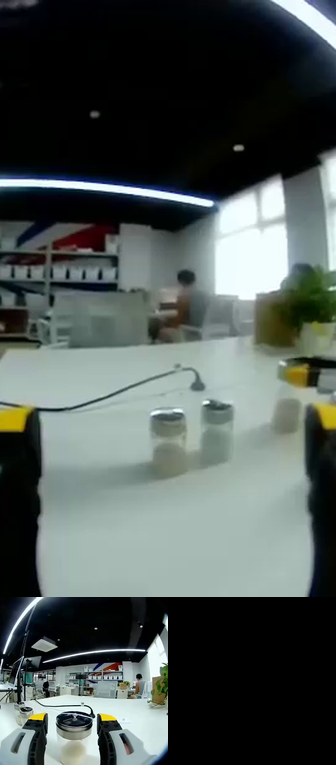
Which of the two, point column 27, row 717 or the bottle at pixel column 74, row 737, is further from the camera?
I'd go with point column 27, row 717.
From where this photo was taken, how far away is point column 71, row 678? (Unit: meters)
It's about 5.11 metres away.
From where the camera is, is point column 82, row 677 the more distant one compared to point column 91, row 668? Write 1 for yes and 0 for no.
0
